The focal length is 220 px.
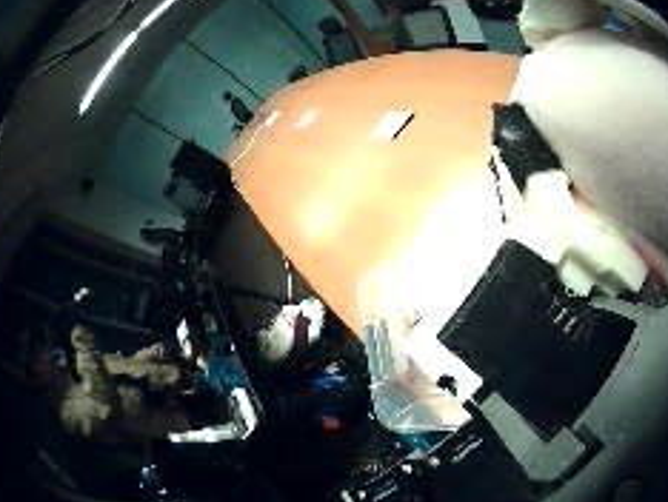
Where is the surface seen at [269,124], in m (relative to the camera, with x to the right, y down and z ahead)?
(-0.673, -1.288, 2.018)

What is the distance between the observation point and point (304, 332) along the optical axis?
1.290 m

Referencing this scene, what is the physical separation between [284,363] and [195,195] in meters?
4.358

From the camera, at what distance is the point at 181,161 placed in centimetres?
371.0

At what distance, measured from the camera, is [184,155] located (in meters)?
3.707

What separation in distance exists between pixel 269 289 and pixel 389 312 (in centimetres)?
213.7

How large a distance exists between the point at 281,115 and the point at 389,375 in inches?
89.87

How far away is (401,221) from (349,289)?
0.262 m

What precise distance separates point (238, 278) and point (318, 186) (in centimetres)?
246.7

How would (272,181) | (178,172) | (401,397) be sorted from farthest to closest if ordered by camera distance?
1. (178,172)
2. (272,181)
3. (401,397)

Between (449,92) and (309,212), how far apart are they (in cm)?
79.7

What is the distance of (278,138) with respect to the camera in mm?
1622

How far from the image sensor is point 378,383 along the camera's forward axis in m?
0.325

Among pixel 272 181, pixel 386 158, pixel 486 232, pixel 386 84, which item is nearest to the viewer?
pixel 486 232

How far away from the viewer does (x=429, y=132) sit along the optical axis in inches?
27.31

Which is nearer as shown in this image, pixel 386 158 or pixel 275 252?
pixel 386 158

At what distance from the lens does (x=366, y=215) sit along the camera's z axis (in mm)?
725

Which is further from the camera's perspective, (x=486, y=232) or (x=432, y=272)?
(x=432, y=272)

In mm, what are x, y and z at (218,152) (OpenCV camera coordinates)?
(-3255, -2771, 5482)

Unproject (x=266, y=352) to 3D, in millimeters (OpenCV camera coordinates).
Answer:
(-474, 676, 1355)

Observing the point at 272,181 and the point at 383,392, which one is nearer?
the point at 383,392

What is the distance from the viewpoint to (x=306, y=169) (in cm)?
110.1

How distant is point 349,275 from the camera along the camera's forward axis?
0.675 meters
